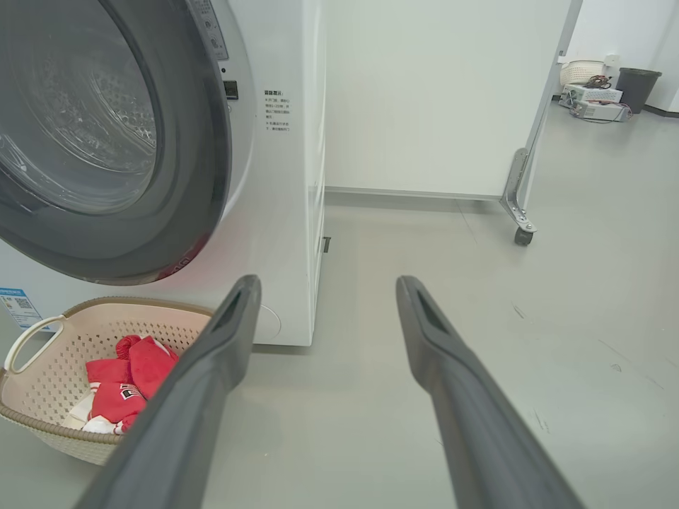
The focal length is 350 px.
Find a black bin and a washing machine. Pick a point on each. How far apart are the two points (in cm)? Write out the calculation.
Black bin: pixel (636, 80), depth: about 224.8 cm
Washing machine: pixel (112, 119), depth: about 43.4 cm
Gap in the image plane: about 266.5 cm
Depth gap = 224.8 - 43.4 = 181.4 cm
Distance = sqrt(gap in the image plane^2 + depth gap^2) = sqrt(266.5^2 + 181.4^2) = 322.4 cm
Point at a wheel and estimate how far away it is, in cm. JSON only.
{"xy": [523, 235], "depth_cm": 93.8}
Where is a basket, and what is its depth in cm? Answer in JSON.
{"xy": [36, 391], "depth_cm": 46.9}
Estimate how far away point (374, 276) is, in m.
0.84
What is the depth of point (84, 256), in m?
0.47
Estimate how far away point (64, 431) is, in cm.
36.4
